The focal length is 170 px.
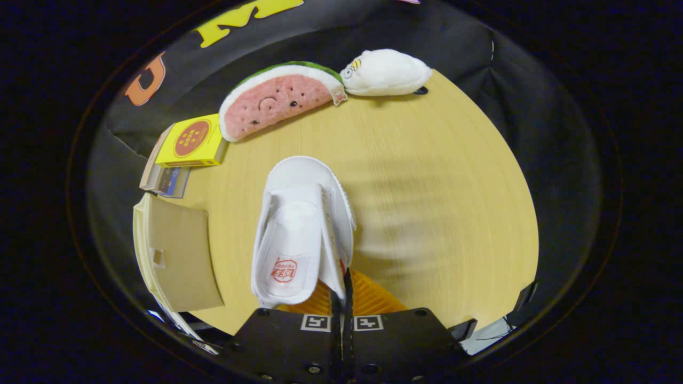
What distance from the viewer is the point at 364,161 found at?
278mm

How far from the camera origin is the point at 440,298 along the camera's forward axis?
0.579 feet

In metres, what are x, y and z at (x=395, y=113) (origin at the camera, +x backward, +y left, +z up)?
(-0.308, -0.102, 0.195)

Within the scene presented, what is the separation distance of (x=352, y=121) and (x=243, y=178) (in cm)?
26.1

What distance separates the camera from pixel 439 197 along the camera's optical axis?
234 millimetres

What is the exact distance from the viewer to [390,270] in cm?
20.9

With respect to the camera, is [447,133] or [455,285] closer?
[455,285]

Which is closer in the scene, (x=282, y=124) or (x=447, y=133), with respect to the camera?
(x=447, y=133)

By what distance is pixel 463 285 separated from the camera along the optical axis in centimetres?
17.5

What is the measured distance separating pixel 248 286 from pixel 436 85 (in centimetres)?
69.6

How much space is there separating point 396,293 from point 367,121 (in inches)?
13.53

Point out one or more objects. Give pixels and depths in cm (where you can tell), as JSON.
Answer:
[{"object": "white plush toy", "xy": [389, 71], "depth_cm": 22.5}, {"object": "yellow box", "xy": [192, 141]}, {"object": "storage box", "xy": [178, 256]}, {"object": "watermelon plush", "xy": [277, 99], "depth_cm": 26.2}, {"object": "white shoe", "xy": [302, 229]}, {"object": "counter", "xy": [427, 176], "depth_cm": 24.9}]

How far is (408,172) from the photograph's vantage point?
0.257 m

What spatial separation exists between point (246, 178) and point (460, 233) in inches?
15.81

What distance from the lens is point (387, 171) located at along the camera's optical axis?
10.41 inches

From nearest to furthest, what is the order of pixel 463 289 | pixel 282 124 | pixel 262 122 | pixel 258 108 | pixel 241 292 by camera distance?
pixel 463 289 < pixel 241 292 < pixel 258 108 < pixel 262 122 < pixel 282 124

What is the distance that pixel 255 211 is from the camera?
0.910ft

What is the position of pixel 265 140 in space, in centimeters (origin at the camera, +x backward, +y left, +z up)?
(-33.9, 18.2, 14.2)
